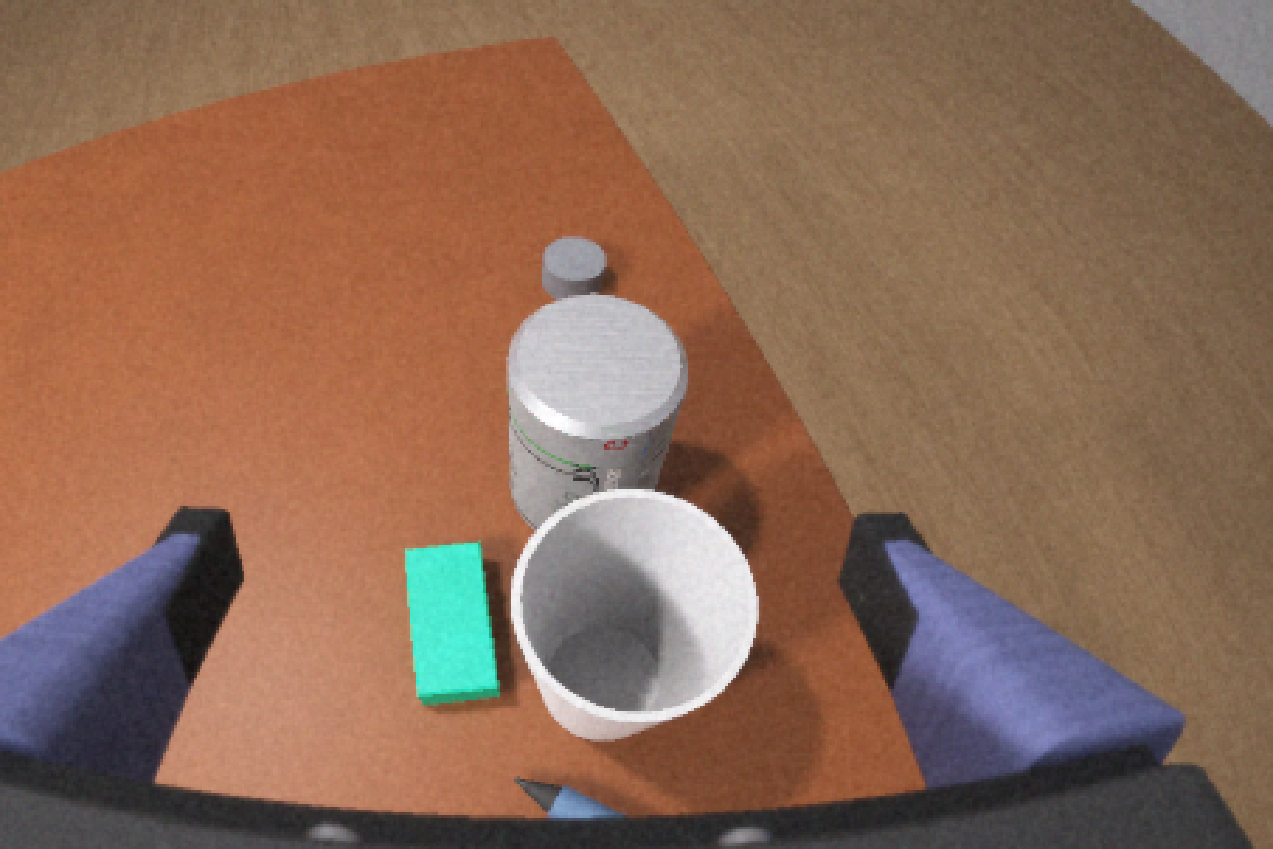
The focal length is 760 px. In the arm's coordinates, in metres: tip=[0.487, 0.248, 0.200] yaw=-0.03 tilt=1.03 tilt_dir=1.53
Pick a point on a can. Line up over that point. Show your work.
Can: pixel (591, 400)
Going straight down, the gripper lands at: (528, 764)
Offset right in the picture: about 0.021 m
Offset up in the picture: about 0.121 m
Picture right, in the arm's axes = (cos(yaw), sin(yaw)) = (cos(-0.03), sin(-0.03)) = (1.000, -0.030)
Picture up, in the arm's axes = (-sin(yaw), cos(yaw)) = (0.030, 1.000)
Move = offset right * picture right + offset up * picture up = 0.021 * (1.000, -0.030) + 0.121 * (0.030, 1.000) = (0.025, 0.120) m
Target = tip + move = (0.487, 0.248) + (0.025, 0.120) = (0.512, 0.368) m
Distance to move = sqrt(0.025^2 + 0.120^2) = 0.123 m
Lined up before the move (within 0.02 m)? 0.123 >= 0.02, so no
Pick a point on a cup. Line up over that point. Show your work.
Cup: pixel (630, 611)
Going straight down, the gripper lands at: (528, 764)
Offset right in the picture: about 0.045 m
Offset up in the picture: about 0.065 m
Picture right, in the arm's axes = (cos(yaw), sin(yaw)) = (cos(-0.03), sin(-0.03)) = (1.000, -0.030)
Picture up, in the arm's axes = (-sin(yaw), cos(yaw)) = (0.030, 1.000)
Move = offset right * picture right + offset up * picture up = 0.045 * (1.000, -0.030) + 0.065 * (0.030, 1.000) = (0.047, 0.064) m
Target = tip + move = (0.487, 0.248) + (0.047, 0.064) = (0.534, 0.312) m
Distance to move = sqrt(0.047^2 + 0.064^2) = 0.079 m
Lined up before the move (within 0.02 m)? 0.079 >= 0.02, so no
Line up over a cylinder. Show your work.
Cylinder: pixel (574, 268)
Going straight down, the gripper lands at: (528, 764)
Offset right in the picture: about 0.024 m
Offset up in the picture: about 0.280 m
Picture right, in the arm's axes = (cos(yaw), sin(yaw)) = (cos(-0.03), sin(-0.03)) = (1.000, -0.030)
Picture up, in the arm's axes = (-sin(yaw), cos(yaw)) = (0.030, 1.000)
Move = offset right * picture right + offset up * picture up = 0.024 * (1.000, -0.030) + 0.280 * (0.030, 1.000) = (0.032, 0.279) m
Target = tip + move = (0.487, 0.248) + (0.032, 0.279) = (0.519, 0.527) m
Distance to move = sqrt(0.032^2 + 0.279^2) = 0.281 m
Lined up before the move (within 0.02 m)? 0.281 >= 0.02, so no
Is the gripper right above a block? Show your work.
Block: pixel (451, 625)
Going straight down, the gripper lands at: (528, 764)
Offset right in the picture: about -0.036 m
Offset up in the picture: about 0.059 m
Picture right, in the arm's axes = (cos(yaw), sin(yaw)) = (cos(-0.03), sin(-0.03)) = (1.000, -0.030)
Picture up, in the arm's axes = (-sin(yaw), cos(yaw)) = (0.030, 1.000)
Move = offset right * picture right + offset up * picture up = -0.036 * (1.000, -0.030) + 0.059 * (0.030, 1.000) = (-0.034, 0.060) m
Target = tip + move = (0.487, 0.248) + (-0.034, 0.060) = (0.453, 0.308) m
Distance to move = sqrt((-0.034)^2 + 0.060^2) = 0.069 m
Lined up (within 0.02 m)? 0.069 >= 0.02, so no
